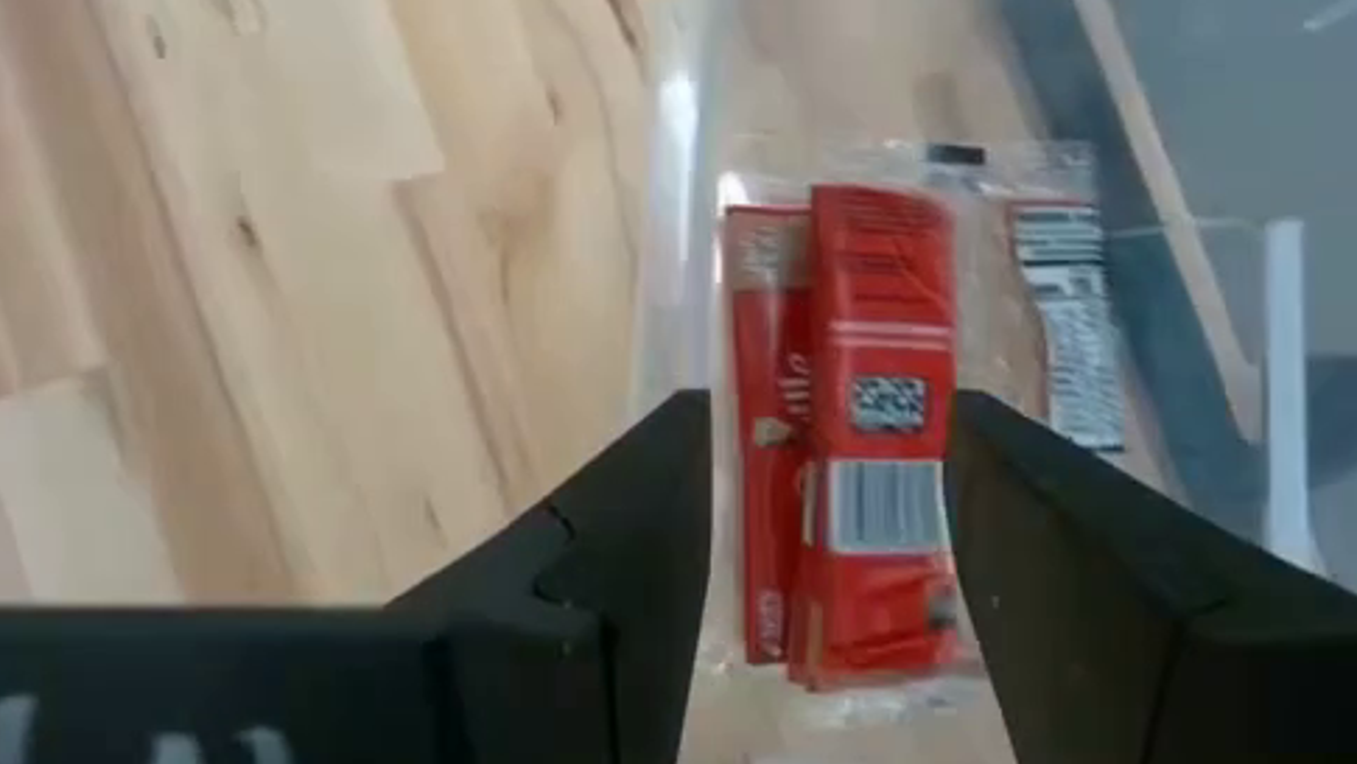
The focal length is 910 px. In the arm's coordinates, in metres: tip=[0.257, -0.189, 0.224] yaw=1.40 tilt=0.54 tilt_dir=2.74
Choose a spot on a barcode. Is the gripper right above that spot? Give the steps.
Barcode: at (885, 507)
Where the gripper would land: (686, 428)
Error right in the image ≈ 0.058 m
Error up in the image ≈ -0.024 m
Image right, in the arm's axes = (cos(yaw), sin(yaw)) = (cos(1.40), sin(1.40)) = (0.170, 0.985)
Image up, in the arm's axes = (-sin(yaw), cos(yaw)) = (-0.985, 0.170)
Move = error right × image right + error up × image up = 0.058 × (0.170, 0.985) + (-0.024) × (-0.985, 0.170) = (0.034, 0.053) m
Goal = tip + move = (0.257, -0.189) + (0.034, 0.053) = (0.291, -0.136) m
Length of the move = √(0.034² + 0.053²) = 0.063 m
Lined up (within 0.02 m)? 0.063 ≥ 0.02, so no
